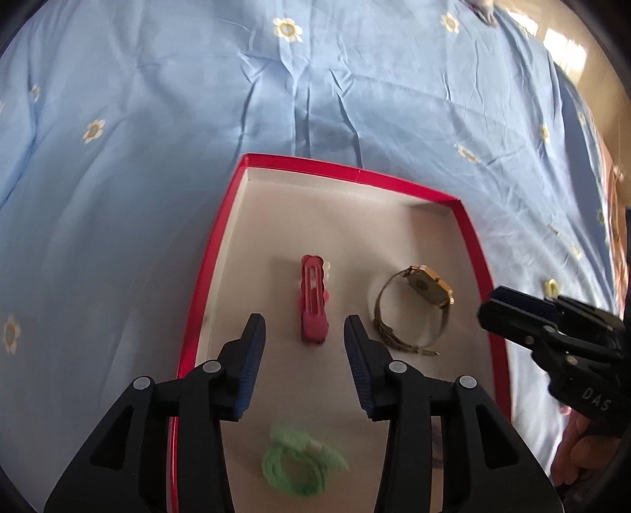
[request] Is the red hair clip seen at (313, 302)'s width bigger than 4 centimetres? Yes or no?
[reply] No
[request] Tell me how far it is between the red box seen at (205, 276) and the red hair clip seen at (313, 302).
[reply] ~6.5 centimetres
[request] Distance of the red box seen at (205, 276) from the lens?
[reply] Roughly 12.7 centimetres from the viewpoint.
